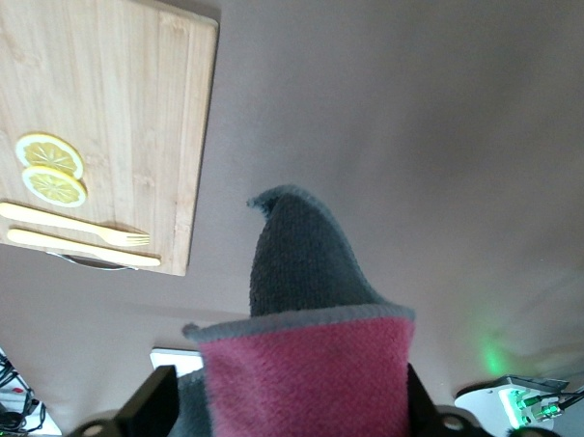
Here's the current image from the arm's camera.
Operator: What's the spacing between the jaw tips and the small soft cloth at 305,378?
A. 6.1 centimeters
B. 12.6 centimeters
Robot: A
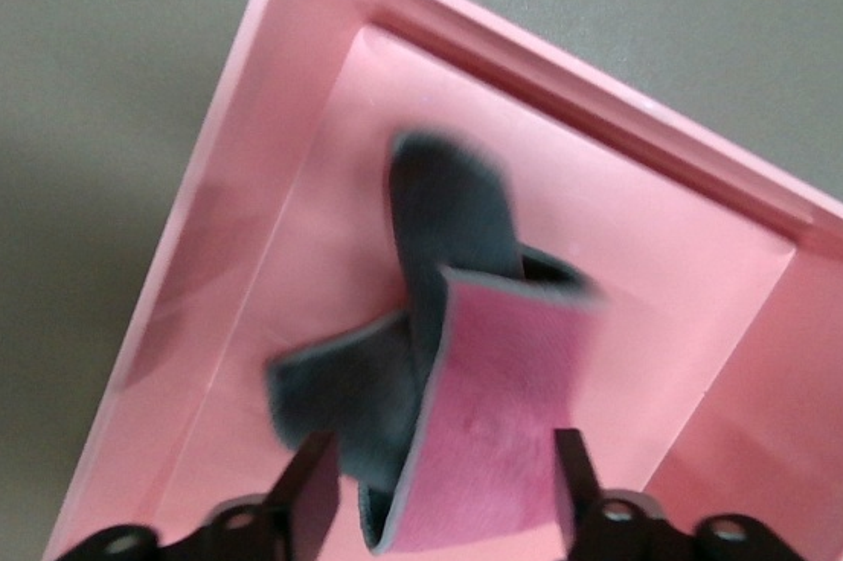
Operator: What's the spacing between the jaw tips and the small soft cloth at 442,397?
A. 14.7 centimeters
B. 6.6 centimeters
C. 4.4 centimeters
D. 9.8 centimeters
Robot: B
